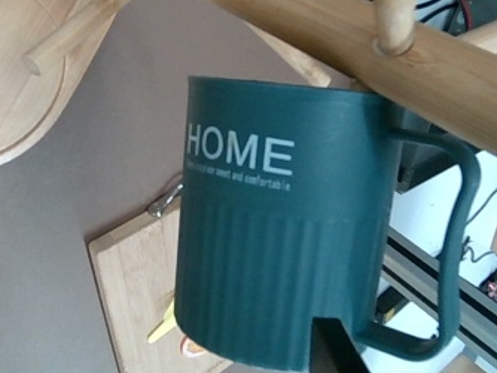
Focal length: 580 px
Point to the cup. 283,216
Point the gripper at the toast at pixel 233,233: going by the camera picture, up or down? This photo doesn't show any toast.
